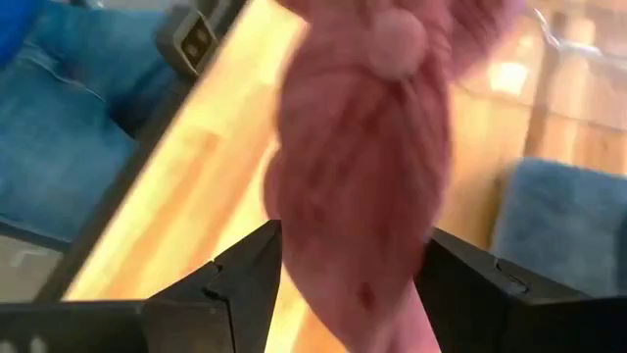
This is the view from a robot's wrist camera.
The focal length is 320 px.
The range from the camera to pixel (138, 115) is 59.3 cm.
As far as I can tell, pixel (360, 142) is 9.6 cm from the camera.
Depth-wise, of pixel (255, 166) and pixel (338, 143), the nearer is pixel (338, 143).
